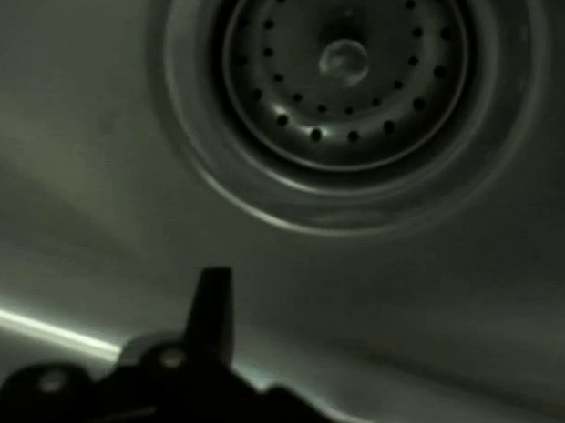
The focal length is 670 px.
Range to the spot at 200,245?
Roughly 250 millimeters from the viewpoint.

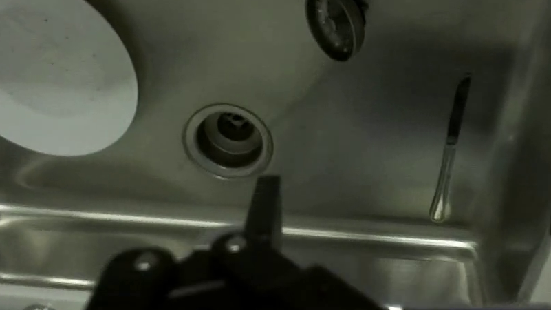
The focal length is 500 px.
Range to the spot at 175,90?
Roughly 627 millimeters from the viewpoint.

